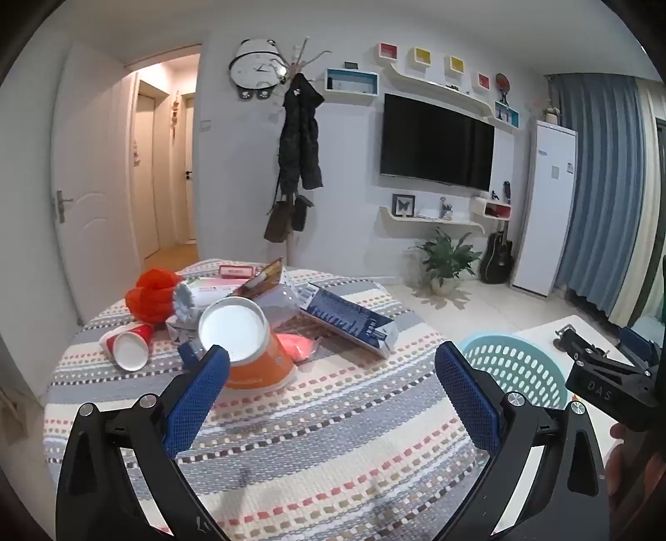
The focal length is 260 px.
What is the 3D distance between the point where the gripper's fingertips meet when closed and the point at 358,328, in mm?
174

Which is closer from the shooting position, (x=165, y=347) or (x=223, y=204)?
(x=165, y=347)

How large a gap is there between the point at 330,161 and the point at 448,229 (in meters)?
1.158

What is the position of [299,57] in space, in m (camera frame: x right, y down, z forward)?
(-0.208, -1.335, 1.137)

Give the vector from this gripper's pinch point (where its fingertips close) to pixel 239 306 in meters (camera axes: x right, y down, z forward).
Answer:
(-0.072, -0.011, 0.059)

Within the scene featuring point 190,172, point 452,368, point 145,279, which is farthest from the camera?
point 190,172

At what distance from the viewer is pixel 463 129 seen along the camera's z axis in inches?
65.87

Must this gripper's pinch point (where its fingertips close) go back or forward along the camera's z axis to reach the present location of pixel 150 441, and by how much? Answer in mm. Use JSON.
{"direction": "back", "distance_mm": 87}

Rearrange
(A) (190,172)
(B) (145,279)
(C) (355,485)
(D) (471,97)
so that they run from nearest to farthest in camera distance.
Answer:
1. (C) (355,485)
2. (B) (145,279)
3. (D) (471,97)
4. (A) (190,172)

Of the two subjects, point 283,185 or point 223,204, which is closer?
point 283,185

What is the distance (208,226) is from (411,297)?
1.659 m

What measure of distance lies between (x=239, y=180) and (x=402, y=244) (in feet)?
4.477

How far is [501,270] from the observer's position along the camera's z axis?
2.246 m

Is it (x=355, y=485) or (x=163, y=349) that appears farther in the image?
(x=163, y=349)

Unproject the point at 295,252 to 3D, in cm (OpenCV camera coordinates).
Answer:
(-28.5, -17.2, 192.5)

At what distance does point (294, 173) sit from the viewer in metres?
1.274

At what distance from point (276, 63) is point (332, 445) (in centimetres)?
199.9

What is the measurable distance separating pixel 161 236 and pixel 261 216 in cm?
212.6

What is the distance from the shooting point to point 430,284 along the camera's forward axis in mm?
2117

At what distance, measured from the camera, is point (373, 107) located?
157.8 cm

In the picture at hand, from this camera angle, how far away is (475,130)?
1686 mm

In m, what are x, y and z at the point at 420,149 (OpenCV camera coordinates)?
(0.661, -0.957, 1.704)

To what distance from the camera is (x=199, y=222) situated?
5.600 ft

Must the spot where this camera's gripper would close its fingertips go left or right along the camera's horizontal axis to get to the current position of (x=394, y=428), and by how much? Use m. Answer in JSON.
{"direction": "right", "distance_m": 0.062}

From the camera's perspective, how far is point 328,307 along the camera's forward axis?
1.066 feet

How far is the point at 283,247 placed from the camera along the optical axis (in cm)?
189.1

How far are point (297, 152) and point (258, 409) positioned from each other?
127.8cm
